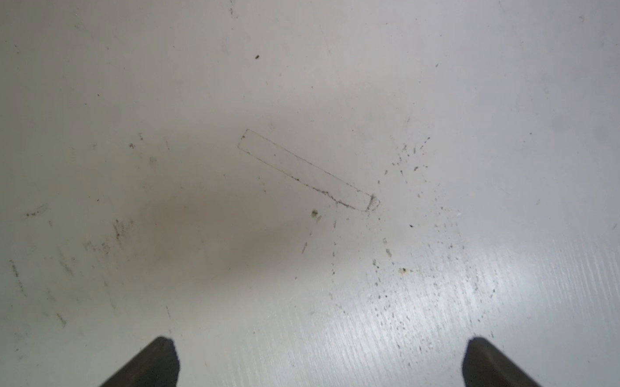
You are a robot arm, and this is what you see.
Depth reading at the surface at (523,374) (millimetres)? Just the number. 75
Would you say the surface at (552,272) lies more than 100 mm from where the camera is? Yes.
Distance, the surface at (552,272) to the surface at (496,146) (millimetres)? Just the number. 84
